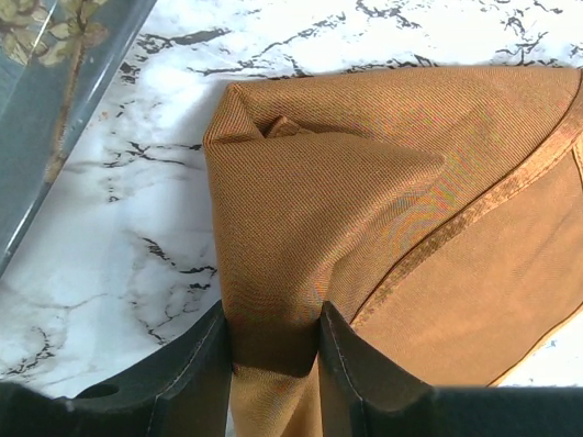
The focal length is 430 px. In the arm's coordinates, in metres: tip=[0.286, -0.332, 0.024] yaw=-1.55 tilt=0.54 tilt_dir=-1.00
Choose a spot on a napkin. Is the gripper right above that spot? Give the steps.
Napkin: pixel (379, 165)
Going straight down, the gripper lands at: (275, 311)
Offset right in the picture ≈ 0.030 m
Offset up in the picture ≈ 0.051 m
Picture right, in the arm's axes = (cos(yaw), sin(yaw)) = (cos(-1.55), sin(-1.55)) = (0.021, -1.000)
Picture up, in the arm's axes = (-sin(yaw), cos(yaw)) = (1.000, 0.021)
Move = offset right * picture right + offset up * picture up = 0.030 * (0.021, -1.000) + 0.051 * (1.000, 0.021) = (0.052, -0.029) m
Target = tip + move = (0.286, -0.332) + (0.052, -0.029) = (0.338, -0.361) m
Distance to move = sqrt(0.052^2 + (-0.029)^2) = 0.060 m
Lined up (within 0.02 m)? 0.060 >= 0.02, so no
